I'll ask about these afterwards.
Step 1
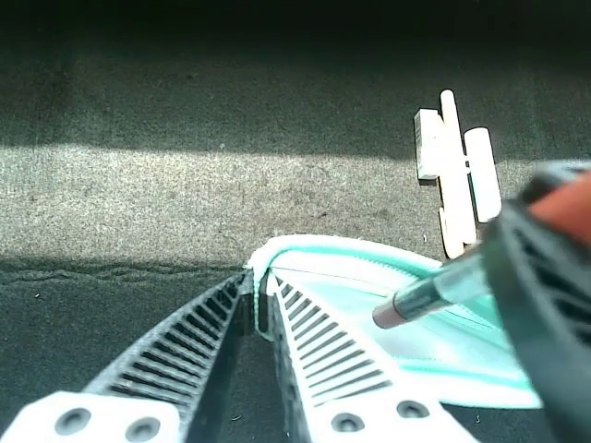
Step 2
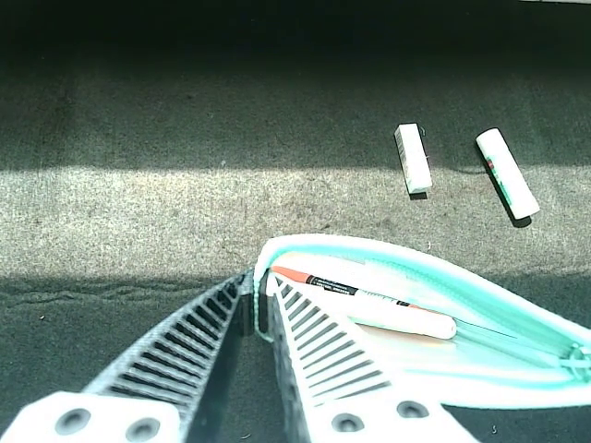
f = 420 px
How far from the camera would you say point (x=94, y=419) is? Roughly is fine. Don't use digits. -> Seven centimetres
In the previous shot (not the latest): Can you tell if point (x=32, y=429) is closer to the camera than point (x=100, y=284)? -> Yes
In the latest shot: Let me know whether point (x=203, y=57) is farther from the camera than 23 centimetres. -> Yes
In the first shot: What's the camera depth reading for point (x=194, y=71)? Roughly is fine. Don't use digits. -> Thirty-five centimetres
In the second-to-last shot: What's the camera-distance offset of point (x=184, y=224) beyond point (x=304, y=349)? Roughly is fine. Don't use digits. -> Twenty-two centimetres
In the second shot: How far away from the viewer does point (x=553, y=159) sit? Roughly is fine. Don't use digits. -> Thirty-five centimetres
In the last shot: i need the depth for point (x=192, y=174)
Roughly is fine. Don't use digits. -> Thirty-four centimetres
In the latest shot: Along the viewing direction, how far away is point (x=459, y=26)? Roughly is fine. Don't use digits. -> Thirty-eight centimetres
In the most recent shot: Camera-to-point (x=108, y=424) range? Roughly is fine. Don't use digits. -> Seven centimetres
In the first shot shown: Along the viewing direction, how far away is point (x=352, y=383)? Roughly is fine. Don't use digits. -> Nine centimetres
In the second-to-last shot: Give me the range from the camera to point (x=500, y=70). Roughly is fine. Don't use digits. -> Thirty-seven centimetres
